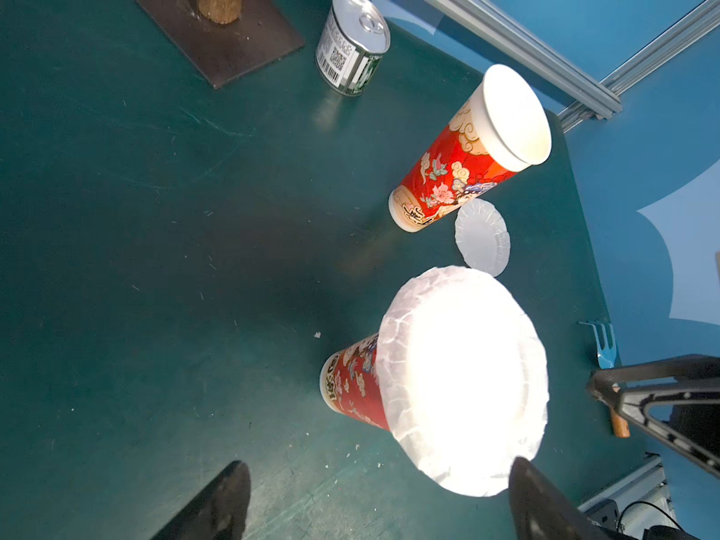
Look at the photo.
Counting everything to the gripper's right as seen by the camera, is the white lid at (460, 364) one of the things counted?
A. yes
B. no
A
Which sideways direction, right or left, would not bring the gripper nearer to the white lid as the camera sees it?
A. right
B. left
B
